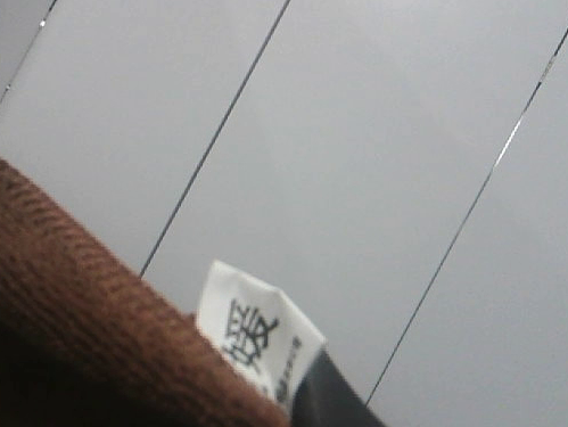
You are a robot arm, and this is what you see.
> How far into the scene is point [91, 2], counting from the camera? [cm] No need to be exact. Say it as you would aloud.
Seventy-four centimetres.
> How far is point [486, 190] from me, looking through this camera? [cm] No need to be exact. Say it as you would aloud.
Seventy-seven centimetres.
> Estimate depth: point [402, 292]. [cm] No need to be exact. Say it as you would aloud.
Seventy-nine centimetres.
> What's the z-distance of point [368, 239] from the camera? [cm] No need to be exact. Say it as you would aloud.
Eighty centimetres.
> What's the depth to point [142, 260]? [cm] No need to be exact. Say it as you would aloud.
Eighty-one centimetres.
